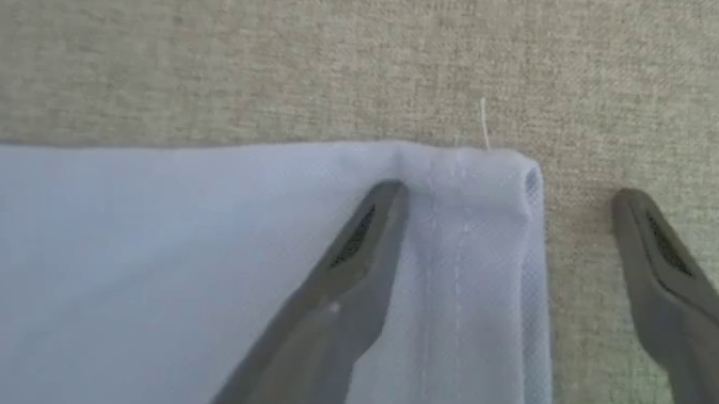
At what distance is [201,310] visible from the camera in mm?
107

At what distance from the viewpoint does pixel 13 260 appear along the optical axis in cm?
11.4

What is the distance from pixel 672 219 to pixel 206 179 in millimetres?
88

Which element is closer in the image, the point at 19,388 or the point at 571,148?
the point at 571,148

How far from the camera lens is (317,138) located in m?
0.104

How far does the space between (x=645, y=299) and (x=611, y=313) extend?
0.048 ft

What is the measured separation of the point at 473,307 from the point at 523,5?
0.058 m

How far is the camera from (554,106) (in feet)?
0.306

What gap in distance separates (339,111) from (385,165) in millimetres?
14

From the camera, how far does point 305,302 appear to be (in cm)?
7.9

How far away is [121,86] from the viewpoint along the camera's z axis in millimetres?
113

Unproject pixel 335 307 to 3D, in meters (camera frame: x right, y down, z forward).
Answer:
(-0.003, 0.015, 0.078)

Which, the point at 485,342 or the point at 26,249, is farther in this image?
the point at 26,249

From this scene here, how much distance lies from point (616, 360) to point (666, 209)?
0.029m

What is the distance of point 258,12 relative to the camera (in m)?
0.107

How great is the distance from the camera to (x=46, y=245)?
0.371ft

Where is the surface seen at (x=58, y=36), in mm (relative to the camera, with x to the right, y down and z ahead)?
(-58, -33, 116)

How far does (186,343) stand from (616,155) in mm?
86

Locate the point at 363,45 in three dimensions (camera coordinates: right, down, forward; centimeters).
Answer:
(0.1, -3.0, 10.3)

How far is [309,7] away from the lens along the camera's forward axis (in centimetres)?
10.5
